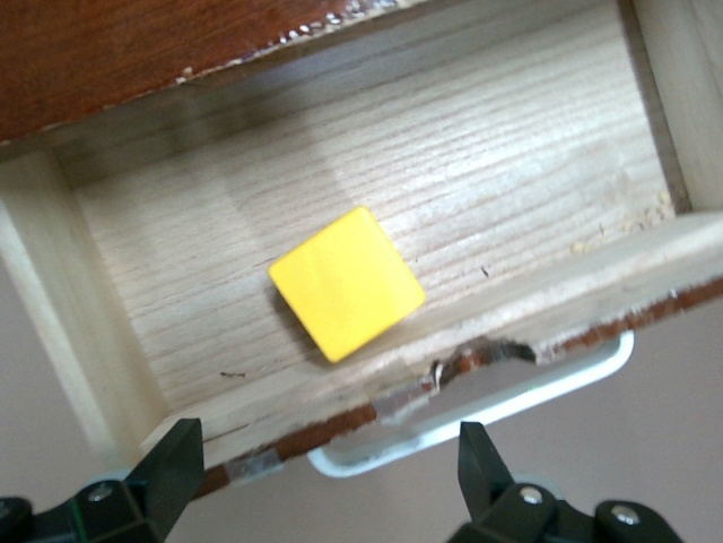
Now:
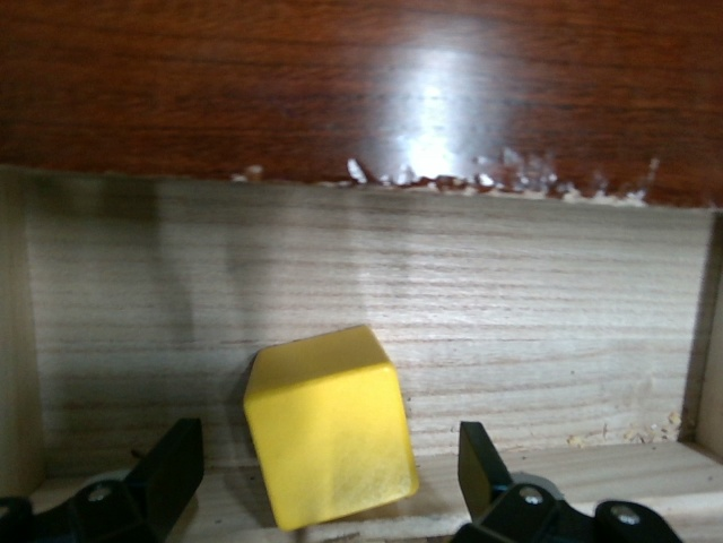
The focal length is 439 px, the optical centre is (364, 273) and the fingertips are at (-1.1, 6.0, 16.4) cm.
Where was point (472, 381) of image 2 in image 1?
[463, 227]
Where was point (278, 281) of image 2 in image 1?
[276, 204]
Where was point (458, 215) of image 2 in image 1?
[393, 99]
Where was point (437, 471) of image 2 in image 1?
[460, 305]
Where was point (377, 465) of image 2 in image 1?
[385, 287]
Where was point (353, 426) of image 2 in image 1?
[353, 262]
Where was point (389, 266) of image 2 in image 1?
[355, 160]
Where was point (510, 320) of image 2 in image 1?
[473, 166]
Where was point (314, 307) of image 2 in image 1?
[311, 213]
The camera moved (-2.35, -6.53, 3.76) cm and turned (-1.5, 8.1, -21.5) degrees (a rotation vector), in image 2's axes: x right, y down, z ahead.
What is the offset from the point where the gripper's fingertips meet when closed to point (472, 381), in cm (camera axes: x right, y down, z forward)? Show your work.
Same point in image 1: (463, 227)
Lens distortion: small
Without the rotation = (463, 227) rotated by (1.5, -8.1, 21.5) degrees = (413, 244)
Disparity in y = 244 - 381 = -137 px
Pixels from centre = 244 - 273 = -29 px
Depth = (focal length * move down - pixels from centre * move ahead) / disparity = (439 * (-6.53) - (-29) * 3.76) / (-137) = (-2866.67 - (-109.04)) / (-137) = -2757.63 / (-137) = 20.1 cm
Right of the camera = (x - centre x) * depth / focal length = (472 - 364) * 20.1 / 439 = 4.9 cm
Down from the camera = (y - centre y) * depth / focal length = (381 - 273) * 20.1 / 439 = 4.9 cm
From the fingertips = (right, down, depth) - fingertips = (4.9, 4.9, 20.1) - (-1.1, 6.0, 16.4) = (6.0, -1.1, 3.7) cm
Between the fingers? no
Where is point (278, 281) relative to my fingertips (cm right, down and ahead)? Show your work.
Same point in image 1: (276, 204)
Lens distortion: small
Without the rotation = (276, 204) rotated by (1.5, -8.1, 21.5) degrees = (245, 149)
Disparity in y = 149 - 281 = -132 px
Pixels from centre = 149 - 273 = -124 px
Depth = (focal length * move down - pixels from centre * move ahead) / disparity = (439 * (-6.53) - (-124) * 3.76) / (-132) = (-2866.67 - (-466.24)) / (-132) = -2400.43 / (-132) = 18.2 cm
Right of the camera = (x - centre x) * depth / focal length = (278 - 364) * 18.2 / 439 = -3.6 cm
Down from the camera = (y - centre y) * depth / focal length = (281 - 273) * 18.2 / 439 = 0.3 cm
From the fingertips = (right, down, depth) - fingertips = (-3.6, 0.3, 18.2) - (-1.1, 6.0, 16.4) = (-2.5, -5.7, 1.8) cm
Between the fingers? no
